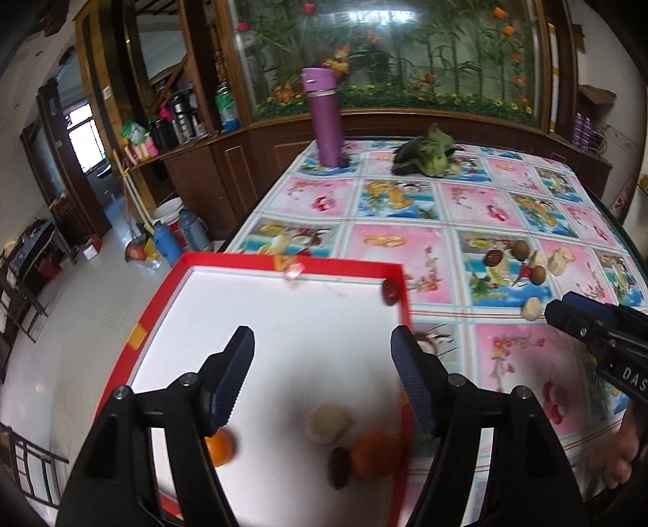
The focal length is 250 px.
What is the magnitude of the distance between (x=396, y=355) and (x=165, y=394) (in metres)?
0.092

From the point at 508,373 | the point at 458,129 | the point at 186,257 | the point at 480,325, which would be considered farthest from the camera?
the point at 458,129

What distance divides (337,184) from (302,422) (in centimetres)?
39.0

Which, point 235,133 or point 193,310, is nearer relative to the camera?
point 193,310

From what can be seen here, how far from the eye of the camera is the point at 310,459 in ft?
0.459

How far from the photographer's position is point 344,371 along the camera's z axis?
0.630 feet

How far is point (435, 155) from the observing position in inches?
15.17

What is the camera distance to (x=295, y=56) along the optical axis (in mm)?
964

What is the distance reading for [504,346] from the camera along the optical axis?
181 millimetres

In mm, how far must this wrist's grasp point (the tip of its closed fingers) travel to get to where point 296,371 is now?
86

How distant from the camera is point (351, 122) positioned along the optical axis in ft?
3.660

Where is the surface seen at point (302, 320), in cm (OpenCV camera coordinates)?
(-1.8, 5.0, 23.4)

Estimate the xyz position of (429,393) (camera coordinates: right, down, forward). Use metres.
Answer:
(0.034, 0.039, 0.065)

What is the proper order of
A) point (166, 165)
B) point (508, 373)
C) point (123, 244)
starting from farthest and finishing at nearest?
point (123, 244) → point (166, 165) → point (508, 373)

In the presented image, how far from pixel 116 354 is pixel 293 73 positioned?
6.293ft

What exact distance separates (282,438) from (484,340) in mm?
195

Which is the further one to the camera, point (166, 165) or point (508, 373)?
point (166, 165)

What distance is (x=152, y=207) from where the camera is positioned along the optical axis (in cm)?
165.3

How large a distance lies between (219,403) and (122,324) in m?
1.776

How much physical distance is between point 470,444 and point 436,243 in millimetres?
284

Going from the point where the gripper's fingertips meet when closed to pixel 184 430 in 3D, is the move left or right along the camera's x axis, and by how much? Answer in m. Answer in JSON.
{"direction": "left", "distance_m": 0.037}

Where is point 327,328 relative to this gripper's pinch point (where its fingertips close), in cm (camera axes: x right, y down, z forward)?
(0.6, 2.1, 9.4)

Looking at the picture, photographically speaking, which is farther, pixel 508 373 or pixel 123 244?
pixel 123 244

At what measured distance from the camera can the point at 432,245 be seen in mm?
292

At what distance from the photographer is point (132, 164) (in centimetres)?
133.9

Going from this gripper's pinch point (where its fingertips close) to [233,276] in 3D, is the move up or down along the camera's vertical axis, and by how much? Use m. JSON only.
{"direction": "up", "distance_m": 0.025}

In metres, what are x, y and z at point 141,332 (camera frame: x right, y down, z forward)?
(-0.191, 0.068, 0.207)
